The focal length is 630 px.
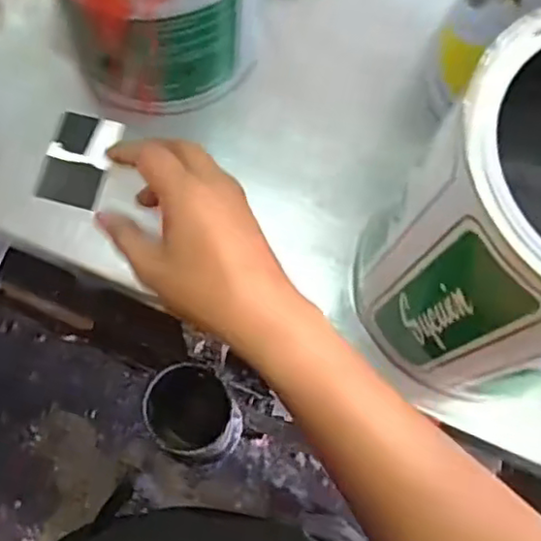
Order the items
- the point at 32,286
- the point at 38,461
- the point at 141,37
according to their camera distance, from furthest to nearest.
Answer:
the point at 38,461, the point at 32,286, the point at 141,37

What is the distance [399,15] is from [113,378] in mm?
1075

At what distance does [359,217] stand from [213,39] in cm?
16.9

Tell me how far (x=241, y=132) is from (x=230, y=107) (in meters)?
0.03

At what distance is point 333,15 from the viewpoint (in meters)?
0.54

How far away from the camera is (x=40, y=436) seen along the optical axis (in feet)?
4.43

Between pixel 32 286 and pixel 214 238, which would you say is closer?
pixel 214 238

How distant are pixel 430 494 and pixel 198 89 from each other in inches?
12.60

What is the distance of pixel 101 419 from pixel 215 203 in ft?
3.74

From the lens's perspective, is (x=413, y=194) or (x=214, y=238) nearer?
(x=214, y=238)

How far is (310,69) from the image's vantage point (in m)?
0.53

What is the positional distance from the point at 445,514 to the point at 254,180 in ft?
0.89

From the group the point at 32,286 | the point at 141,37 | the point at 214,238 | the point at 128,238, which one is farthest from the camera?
the point at 32,286

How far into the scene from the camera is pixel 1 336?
1413 mm

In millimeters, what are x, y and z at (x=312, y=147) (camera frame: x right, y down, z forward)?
(31, -98, 507)

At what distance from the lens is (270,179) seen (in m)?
0.50

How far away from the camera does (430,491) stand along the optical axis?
1.120 feet

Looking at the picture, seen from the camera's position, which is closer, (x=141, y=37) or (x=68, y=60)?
(x=141, y=37)

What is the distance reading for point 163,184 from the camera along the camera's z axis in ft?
1.15

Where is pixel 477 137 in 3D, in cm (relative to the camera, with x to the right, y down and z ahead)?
(9.1, -6.1, 29.7)

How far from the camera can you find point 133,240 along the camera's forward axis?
369 mm

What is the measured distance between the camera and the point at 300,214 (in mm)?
493

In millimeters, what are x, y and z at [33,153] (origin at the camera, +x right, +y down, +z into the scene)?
(-190, -94, 480)
